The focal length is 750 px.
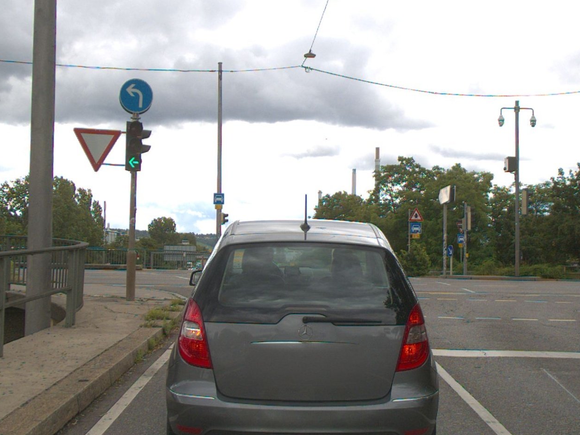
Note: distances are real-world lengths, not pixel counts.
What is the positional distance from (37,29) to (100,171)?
153 inches

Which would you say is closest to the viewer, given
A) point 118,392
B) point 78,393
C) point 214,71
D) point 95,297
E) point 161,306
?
point 78,393

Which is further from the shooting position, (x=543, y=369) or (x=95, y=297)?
(x=95, y=297)

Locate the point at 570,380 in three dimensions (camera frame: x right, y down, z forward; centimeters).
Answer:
(293, 162, 773)

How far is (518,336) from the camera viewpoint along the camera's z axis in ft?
36.9

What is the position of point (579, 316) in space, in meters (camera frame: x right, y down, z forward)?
(5.57, 1.82, 14.25)

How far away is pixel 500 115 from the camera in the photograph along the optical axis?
90.8 ft

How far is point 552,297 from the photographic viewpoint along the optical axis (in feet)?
62.1

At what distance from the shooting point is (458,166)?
59540mm

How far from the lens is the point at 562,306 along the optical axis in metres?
16.5

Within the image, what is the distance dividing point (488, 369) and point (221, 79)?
3868 cm

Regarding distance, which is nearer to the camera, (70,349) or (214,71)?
(70,349)

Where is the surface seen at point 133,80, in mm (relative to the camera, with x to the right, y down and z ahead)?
(-2853, -2378, 13813)

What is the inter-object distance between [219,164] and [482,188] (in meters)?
21.5

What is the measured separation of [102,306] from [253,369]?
861 centimetres

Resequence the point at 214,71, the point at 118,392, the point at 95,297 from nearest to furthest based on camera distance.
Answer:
the point at 118,392 < the point at 95,297 < the point at 214,71

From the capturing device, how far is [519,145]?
2779cm

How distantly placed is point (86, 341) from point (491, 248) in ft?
146

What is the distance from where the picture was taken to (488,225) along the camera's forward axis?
52626 millimetres

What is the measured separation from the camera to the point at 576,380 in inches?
304

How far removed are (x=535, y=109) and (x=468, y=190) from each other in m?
24.8

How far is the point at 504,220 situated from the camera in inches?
2062

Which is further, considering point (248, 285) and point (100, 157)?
point (100, 157)
